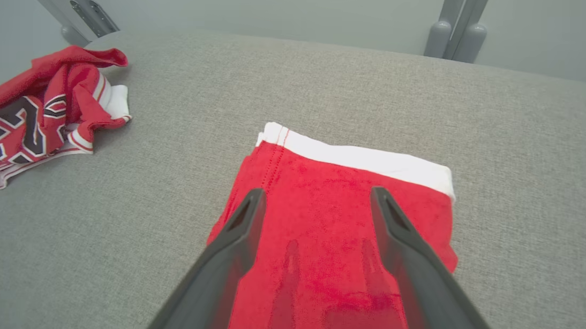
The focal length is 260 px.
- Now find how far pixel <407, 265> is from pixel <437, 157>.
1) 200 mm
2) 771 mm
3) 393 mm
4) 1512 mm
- 1
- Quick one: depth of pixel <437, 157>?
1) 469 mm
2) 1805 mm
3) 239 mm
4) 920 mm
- 3
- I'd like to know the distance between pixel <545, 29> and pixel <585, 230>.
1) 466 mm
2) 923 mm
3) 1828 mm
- 1
